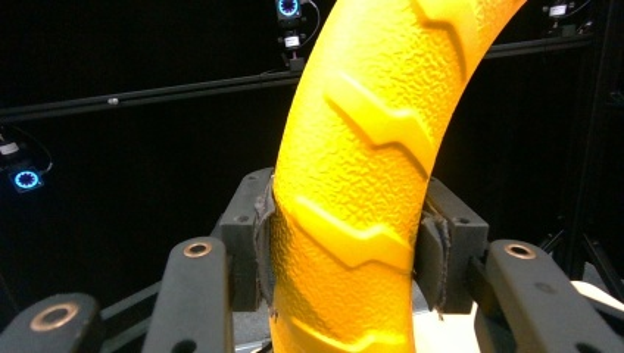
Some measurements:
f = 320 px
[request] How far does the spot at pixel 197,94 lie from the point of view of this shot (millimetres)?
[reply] Its depth is about 983 millimetres.
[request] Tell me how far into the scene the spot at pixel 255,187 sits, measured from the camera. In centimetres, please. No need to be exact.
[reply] It's 9 centimetres away.
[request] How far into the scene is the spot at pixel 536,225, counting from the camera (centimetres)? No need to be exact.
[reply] It's about 132 centimetres away.
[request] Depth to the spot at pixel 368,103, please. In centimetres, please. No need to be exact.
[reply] Estimated at 7 centimetres.
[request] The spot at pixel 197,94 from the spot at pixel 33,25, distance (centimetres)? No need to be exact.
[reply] It's about 48 centimetres.
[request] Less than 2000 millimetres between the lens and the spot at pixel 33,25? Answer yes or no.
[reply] yes
